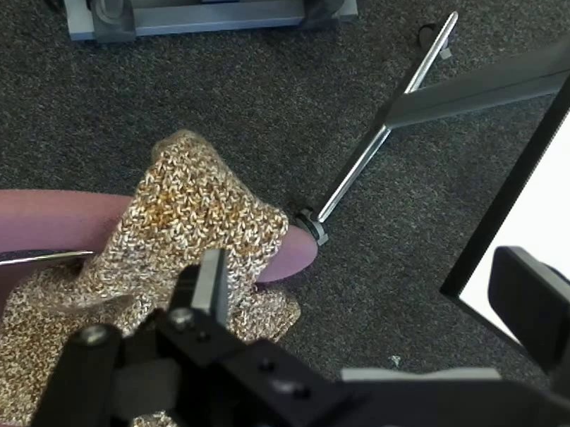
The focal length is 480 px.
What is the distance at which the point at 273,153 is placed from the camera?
1.10 m

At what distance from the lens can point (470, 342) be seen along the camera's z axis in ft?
4.25

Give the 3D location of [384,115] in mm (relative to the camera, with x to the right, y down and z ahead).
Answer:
(209, -209, 1031)

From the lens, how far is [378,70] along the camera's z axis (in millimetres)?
1172

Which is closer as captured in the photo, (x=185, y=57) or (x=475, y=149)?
(x=185, y=57)

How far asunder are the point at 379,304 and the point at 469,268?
833mm

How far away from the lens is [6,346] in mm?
504

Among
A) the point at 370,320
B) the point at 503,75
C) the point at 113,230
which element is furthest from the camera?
the point at 370,320

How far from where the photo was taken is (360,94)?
3.812 feet

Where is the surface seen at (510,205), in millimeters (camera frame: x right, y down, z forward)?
(183, -7, 404)

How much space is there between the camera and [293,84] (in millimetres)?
1108

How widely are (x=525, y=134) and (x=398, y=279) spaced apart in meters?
0.52

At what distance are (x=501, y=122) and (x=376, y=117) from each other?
42.7 centimetres

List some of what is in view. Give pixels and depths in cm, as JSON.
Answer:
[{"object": "blanket", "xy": [187, 212], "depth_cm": 28.0}]

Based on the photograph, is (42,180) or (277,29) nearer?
(42,180)

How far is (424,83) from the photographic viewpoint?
1.20m

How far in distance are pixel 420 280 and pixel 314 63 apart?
599mm

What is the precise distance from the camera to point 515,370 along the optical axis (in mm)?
1342
